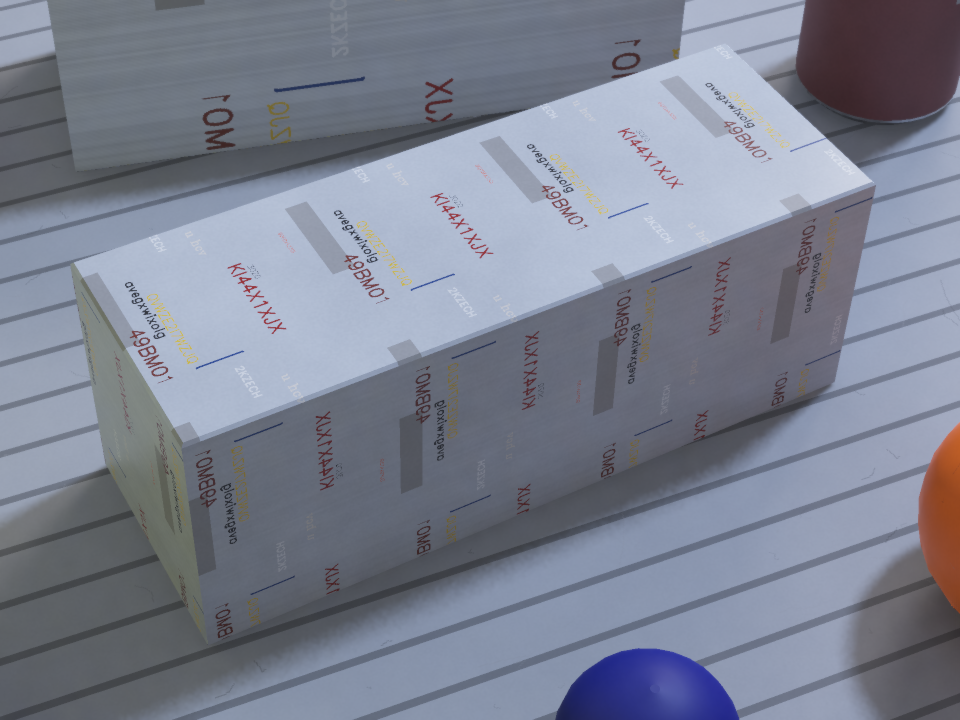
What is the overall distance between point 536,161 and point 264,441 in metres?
0.110

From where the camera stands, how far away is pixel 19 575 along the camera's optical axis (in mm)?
498

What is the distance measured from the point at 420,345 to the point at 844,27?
8.83 inches

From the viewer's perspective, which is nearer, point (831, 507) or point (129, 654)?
point (129, 654)

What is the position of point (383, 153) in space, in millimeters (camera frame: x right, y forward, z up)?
(-30, 619, 65)

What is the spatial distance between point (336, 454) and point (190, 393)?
3.9 centimetres

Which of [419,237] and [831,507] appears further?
[831,507]

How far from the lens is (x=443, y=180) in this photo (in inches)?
19.51

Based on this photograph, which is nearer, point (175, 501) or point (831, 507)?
point (175, 501)

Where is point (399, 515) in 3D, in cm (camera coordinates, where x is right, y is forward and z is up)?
(-2.0, 48.8, -3.9)

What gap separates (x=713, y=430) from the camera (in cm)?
53.5

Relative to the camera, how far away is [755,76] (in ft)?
1.734

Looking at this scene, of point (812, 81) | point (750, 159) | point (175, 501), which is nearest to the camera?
point (175, 501)

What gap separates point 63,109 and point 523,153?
0.195 metres

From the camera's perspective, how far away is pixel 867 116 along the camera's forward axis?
2.056 ft

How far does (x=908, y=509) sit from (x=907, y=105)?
16.1 cm

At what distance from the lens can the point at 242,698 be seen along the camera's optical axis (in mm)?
473

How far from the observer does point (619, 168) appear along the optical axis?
19.69 inches

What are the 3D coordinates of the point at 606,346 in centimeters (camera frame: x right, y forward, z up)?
(3.1, 48.5, 0.3)

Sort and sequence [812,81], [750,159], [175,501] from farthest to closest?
1. [812,81]
2. [750,159]
3. [175,501]

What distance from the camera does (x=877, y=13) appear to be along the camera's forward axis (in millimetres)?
600

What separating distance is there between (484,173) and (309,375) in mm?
83

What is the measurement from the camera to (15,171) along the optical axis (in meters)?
0.609
